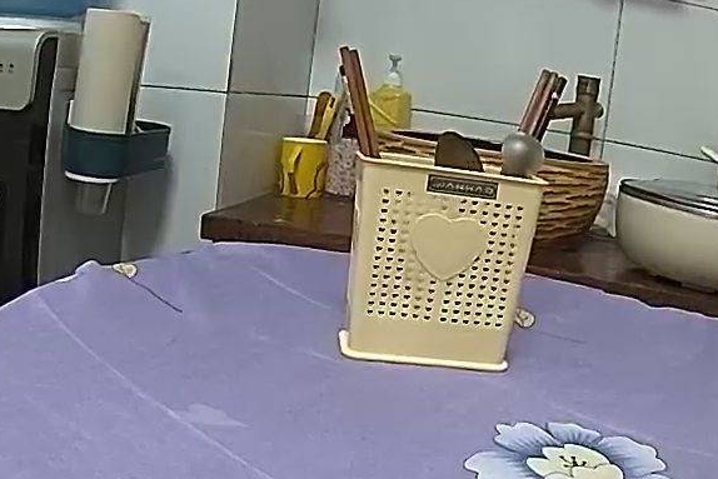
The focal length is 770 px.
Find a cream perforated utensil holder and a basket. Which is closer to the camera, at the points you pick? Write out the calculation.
Cream perforated utensil holder: pixel (440, 238), depth ~ 56.7 cm
Basket: pixel (579, 180), depth ~ 107.3 cm
Comparison: 56.7 < 107.3
Closer: cream perforated utensil holder
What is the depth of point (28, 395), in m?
0.447
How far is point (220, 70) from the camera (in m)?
1.129
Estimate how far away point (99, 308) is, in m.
0.615
